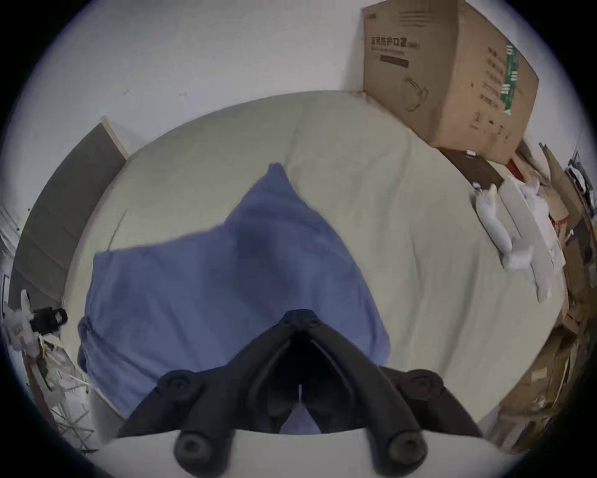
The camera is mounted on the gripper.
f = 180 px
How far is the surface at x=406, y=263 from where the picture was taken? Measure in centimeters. Looks like 21.1 cm.
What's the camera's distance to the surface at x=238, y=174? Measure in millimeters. Estimated at 345 mm.
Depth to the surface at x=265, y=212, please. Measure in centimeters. Roughly 26.4 cm from the viewpoint.
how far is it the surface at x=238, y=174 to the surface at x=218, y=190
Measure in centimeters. Roughly 5.6 cm in a straight line.
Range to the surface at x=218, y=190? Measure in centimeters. 32.7 cm or so.
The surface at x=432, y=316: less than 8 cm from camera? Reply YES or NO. NO
